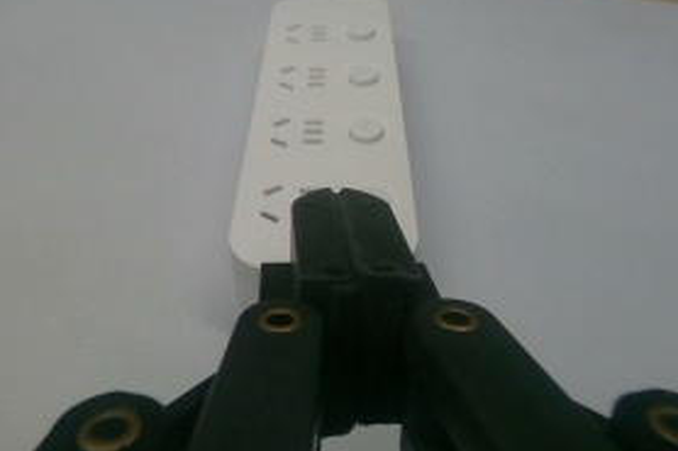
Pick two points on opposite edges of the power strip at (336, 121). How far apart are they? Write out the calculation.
True size ≈ 6.9 cm
Opposite edges: (247, 131), (402, 115)
Size in the image = √((402 - 247)² + (131 - 115)²) = 156 px
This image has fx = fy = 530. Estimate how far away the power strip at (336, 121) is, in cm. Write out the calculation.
Depth = focal length · true size / size in the image = 530 · 6.9 / 156 = 23.4 cm
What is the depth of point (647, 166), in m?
0.245
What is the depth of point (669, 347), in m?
0.183
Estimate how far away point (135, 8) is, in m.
0.391
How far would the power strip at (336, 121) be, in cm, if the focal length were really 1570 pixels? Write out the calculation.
Depth = focal length · true size / size in the image = 1570 · 6.9 / 156 = 69.4 cm
